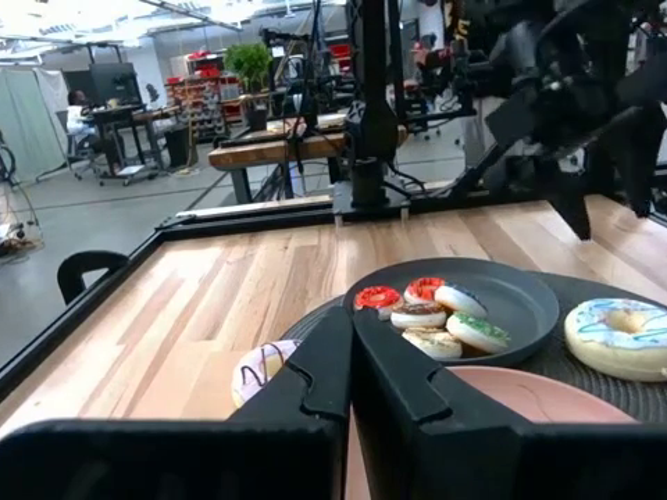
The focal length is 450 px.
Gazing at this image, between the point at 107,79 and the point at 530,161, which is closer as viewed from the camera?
the point at 530,161

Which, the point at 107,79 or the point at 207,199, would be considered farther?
the point at 107,79

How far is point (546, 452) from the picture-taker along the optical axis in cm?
3.6

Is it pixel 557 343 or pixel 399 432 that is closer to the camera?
pixel 399 432

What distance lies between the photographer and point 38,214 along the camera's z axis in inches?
159.30

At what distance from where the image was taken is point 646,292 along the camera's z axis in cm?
44.7

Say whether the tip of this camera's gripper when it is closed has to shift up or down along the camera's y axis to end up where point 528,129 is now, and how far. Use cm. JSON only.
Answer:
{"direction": "up", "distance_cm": 12.0}

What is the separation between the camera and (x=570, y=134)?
0.400 m

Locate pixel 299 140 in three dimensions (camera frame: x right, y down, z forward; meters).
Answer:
(-0.125, -0.393, 1.625)

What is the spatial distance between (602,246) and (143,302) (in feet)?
1.865

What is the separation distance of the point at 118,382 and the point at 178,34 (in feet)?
16.136

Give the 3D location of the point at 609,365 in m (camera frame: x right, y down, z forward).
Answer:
(0.201, 0.085, 0.333)

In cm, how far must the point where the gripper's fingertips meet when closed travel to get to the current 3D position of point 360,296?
35.8

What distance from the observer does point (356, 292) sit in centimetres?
48.6

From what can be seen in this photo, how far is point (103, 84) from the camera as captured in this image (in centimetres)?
444.4

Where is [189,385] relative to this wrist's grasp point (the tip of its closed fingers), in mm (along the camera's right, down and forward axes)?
(-133, 100, 282)

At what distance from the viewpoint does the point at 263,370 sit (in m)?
0.351

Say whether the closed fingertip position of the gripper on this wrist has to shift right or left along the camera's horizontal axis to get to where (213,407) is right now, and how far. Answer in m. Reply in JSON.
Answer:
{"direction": "left", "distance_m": 0.104}

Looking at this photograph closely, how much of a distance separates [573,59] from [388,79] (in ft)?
1.163

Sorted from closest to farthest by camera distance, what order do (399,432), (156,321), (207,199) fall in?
(399,432) < (156,321) < (207,199)

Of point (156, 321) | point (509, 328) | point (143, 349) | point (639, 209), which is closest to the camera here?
point (639, 209)

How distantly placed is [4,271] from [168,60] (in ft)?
8.533

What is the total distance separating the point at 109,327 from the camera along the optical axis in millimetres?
509

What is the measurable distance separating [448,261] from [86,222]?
3.790m

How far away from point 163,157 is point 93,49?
1.239 metres

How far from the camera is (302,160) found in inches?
64.76

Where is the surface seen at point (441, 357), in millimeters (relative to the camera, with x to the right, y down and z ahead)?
(83, 84, 352)
